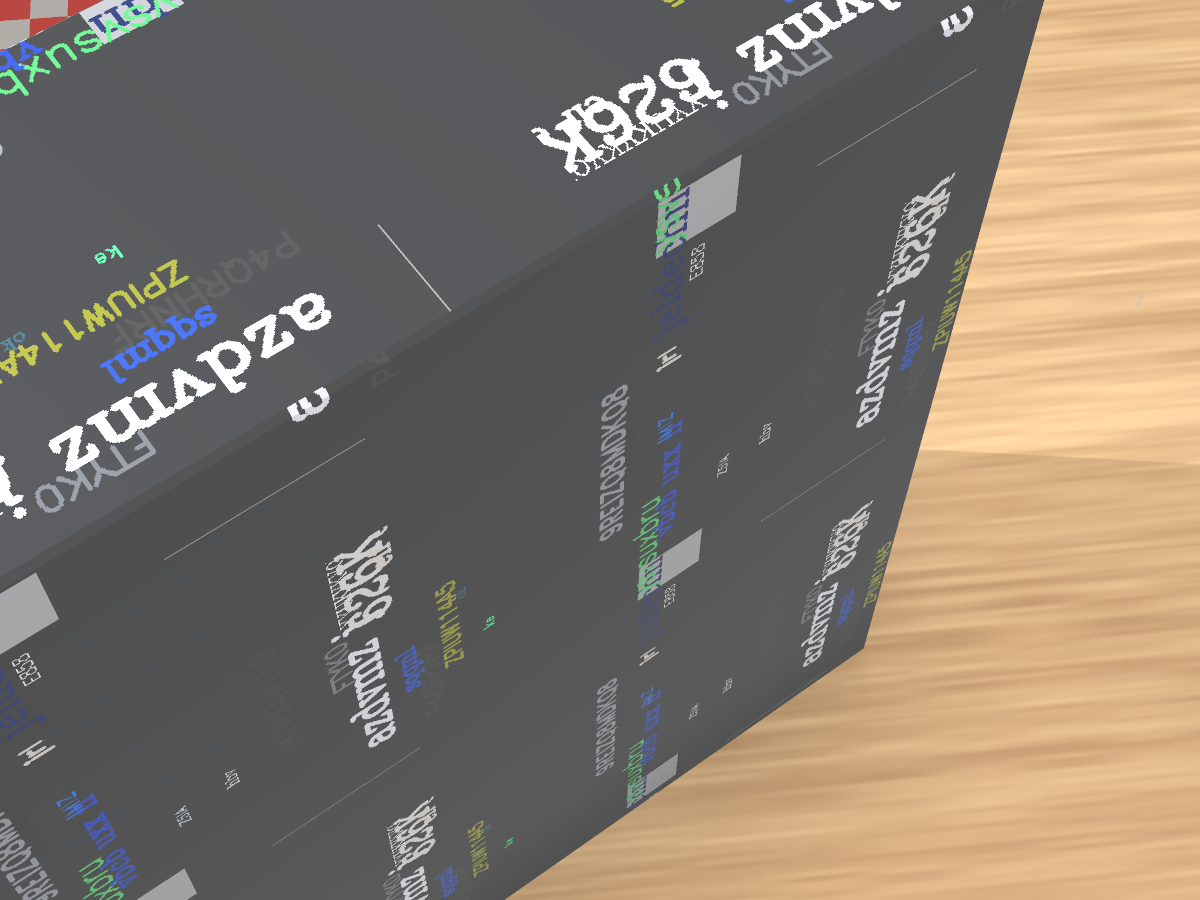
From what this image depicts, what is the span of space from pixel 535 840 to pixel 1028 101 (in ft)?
0.701

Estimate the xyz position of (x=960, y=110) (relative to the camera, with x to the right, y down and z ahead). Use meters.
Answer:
(0.044, -0.041, 0.253)

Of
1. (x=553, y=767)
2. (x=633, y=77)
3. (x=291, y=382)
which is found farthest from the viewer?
(x=553, y=767)

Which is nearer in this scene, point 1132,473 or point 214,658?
point 214,658

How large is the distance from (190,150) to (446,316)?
0.036m

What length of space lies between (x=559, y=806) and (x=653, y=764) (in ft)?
0.077

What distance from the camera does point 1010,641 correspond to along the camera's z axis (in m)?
0.404

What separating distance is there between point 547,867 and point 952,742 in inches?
3.17

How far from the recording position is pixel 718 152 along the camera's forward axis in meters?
0.225

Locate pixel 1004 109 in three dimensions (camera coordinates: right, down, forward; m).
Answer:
(0.051, -0.043, 0.261)

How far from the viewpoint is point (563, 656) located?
1.000ft

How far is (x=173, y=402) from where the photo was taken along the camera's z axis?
0.209m

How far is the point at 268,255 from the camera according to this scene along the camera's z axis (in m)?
0.218

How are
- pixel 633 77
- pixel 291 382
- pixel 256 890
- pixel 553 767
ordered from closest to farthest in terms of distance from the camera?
pixel 291 382 < pixel 633 77 < pixel 256 890 < pixel 553 767

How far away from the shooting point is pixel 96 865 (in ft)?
0.846

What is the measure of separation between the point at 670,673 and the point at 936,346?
73 mm

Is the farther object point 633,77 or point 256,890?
point 256,890

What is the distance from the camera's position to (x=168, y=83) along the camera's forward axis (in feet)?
0.753

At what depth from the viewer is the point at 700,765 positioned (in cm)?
39.1

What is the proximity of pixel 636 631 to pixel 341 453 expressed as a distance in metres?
0.105

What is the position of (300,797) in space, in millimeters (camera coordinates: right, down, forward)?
(-41, 47, 282)

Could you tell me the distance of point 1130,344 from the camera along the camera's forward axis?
0.439 m
